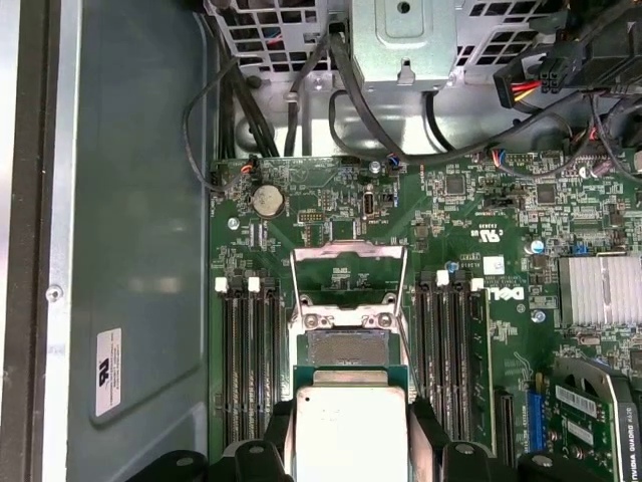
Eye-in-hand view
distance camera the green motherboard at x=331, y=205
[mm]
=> Around 262 mm
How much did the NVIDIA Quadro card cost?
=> I can't tell what the card cost from a photo.
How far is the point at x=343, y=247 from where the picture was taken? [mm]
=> Around 251 mm
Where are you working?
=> Inside an open computer case
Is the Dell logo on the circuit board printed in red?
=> No, the Dell logo on the board is printed in white.
